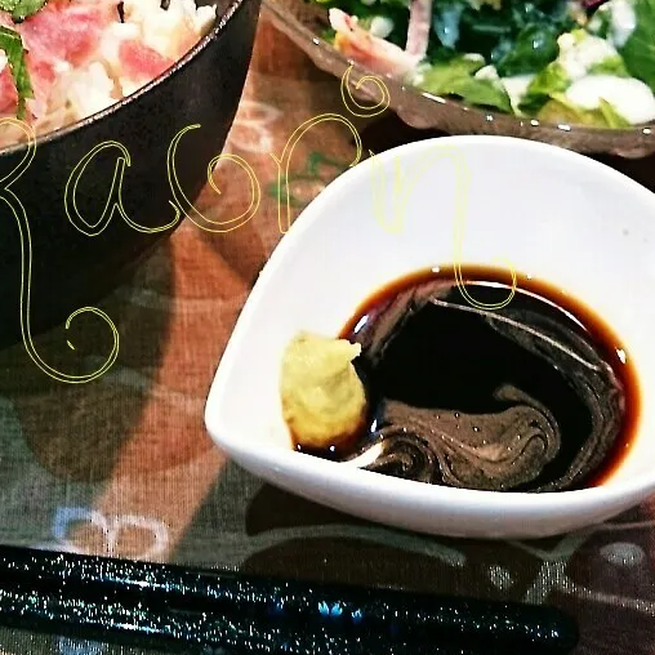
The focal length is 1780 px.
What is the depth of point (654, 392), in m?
0.346
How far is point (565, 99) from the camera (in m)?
0.408
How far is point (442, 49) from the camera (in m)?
0.423
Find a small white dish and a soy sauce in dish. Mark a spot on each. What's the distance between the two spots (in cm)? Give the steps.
Small white dish: pixel (546, 252), depth ≈ 37.0 cm
Soy sauce in dish: pixel (489, 386), depth ≈ 35.3 cm
Difference in the image plane ≈ 2.9 cm
Depth difference = 37.0 − 35.3 = 1.7 cm
Distance = √(difference in the image plane² + depth difference²) = √(2.9² + 1.7²) = 3.4 cm
